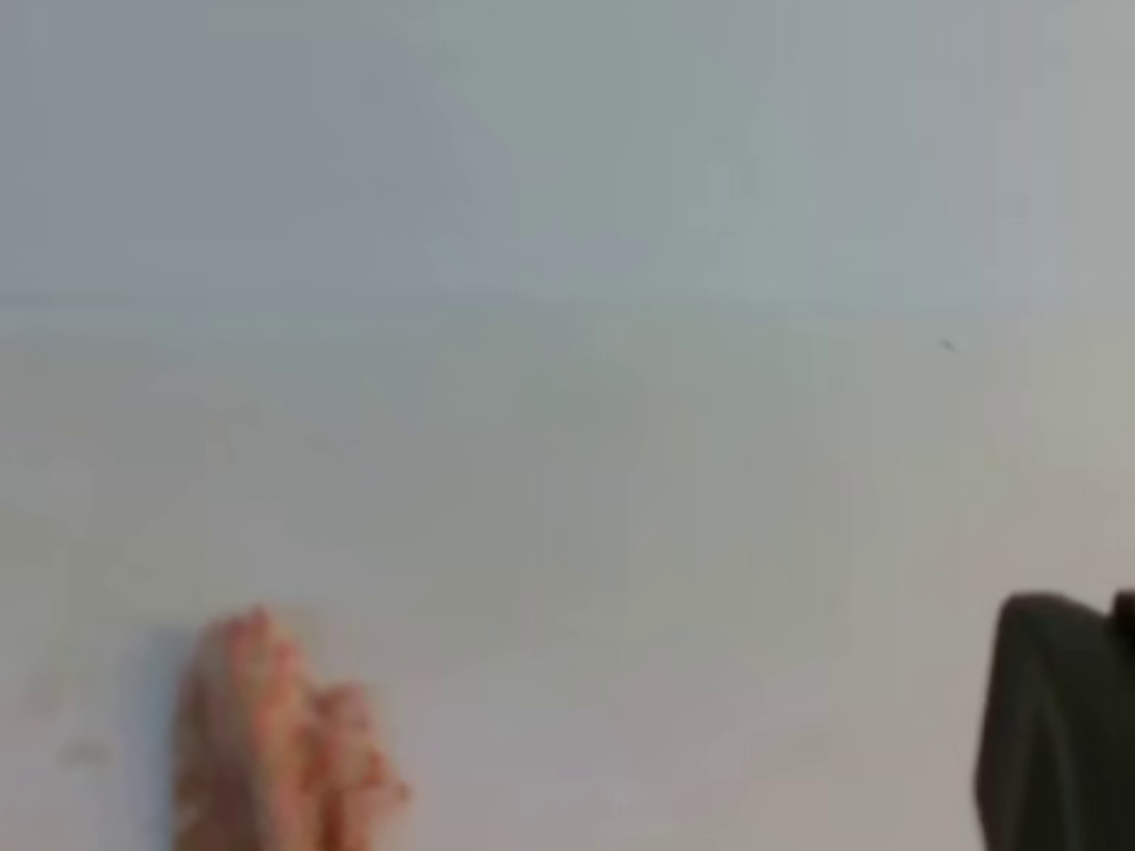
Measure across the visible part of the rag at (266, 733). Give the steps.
Physical size ≈ 6.2 cm
Opposite edges: (173, 733), (377, 733)
Size in the image = 377 - 173 = 204 px
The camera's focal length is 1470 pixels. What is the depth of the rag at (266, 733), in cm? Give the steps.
Distance = focal length · physical size / size in the image = 1470 · 6.2 / 204 = 44.7 cm
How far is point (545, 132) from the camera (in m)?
0.598
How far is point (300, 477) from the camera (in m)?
0.540
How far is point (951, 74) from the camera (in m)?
0.598
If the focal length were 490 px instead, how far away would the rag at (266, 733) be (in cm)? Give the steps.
Distance = focal length · physical size / size in the image = 490 · 6.2 / 204 = 14.9 cm
